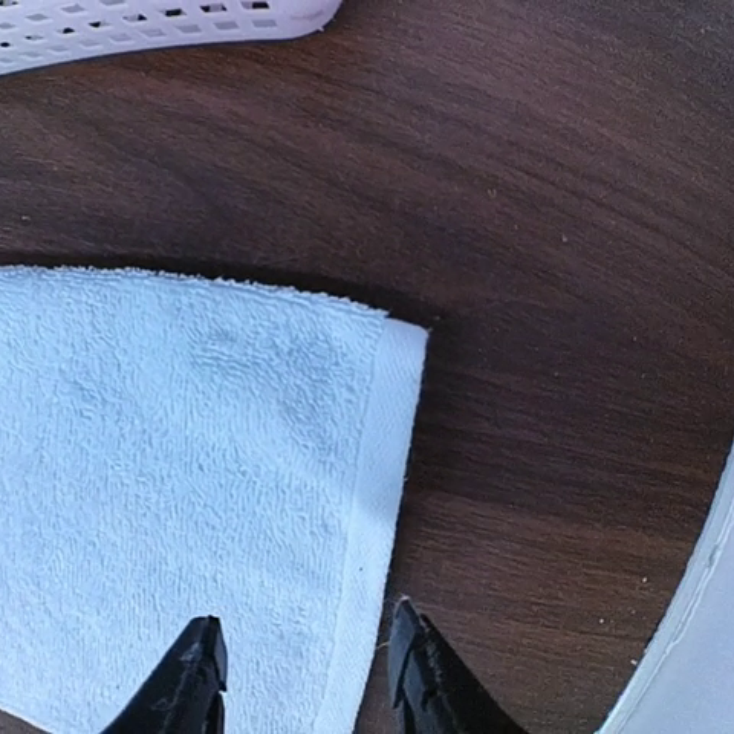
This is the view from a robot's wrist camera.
If this photo were printed as a transparency, would the towel near [64, 462] appear on the left or right when viewed face-down?

Right.

If the photo were rotated 360 degrees, which side would the towel near [64, 462] end up on, right or left?

Left.

